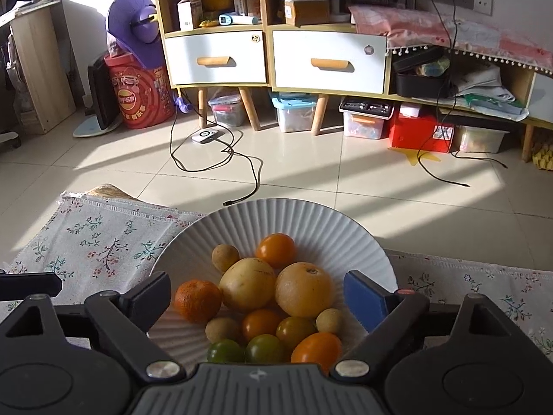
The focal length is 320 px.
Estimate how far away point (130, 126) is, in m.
1.32
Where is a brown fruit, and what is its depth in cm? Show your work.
Pixel: (303, 286)
Opposite edges: (276, 287), (334, 292)
Apparent span = sqrt((334 - 276)^2 + (292 - 287)^2) = 58 px
Real span ≈ 4.6 cm
Depth = focal length * real span / apparent span = 320 * 4.6 / 58 = 25.4 cm
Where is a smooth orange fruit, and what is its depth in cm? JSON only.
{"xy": [263, 321], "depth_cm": 23.3}
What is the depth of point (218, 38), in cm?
96.1
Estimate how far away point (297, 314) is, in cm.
23.3
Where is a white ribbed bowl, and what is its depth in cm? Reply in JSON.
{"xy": [332, 242], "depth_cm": 29.4}
